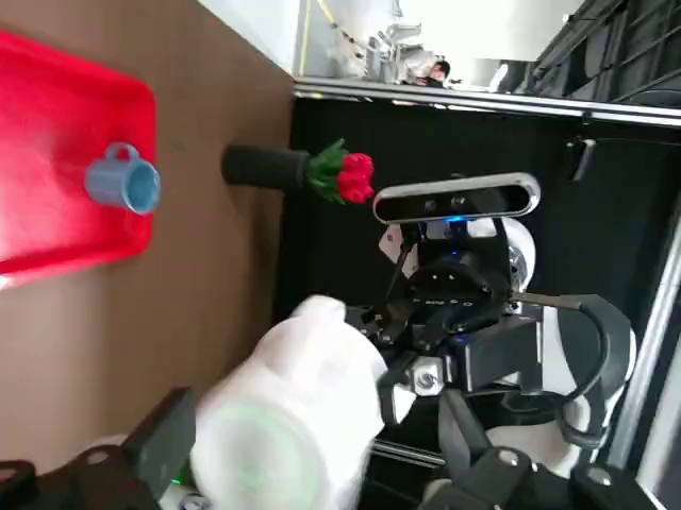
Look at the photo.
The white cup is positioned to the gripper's left.
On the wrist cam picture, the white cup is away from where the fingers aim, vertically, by 2.1 centimeters down.
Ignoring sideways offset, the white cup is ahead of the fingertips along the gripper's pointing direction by 2.0 centimeters.
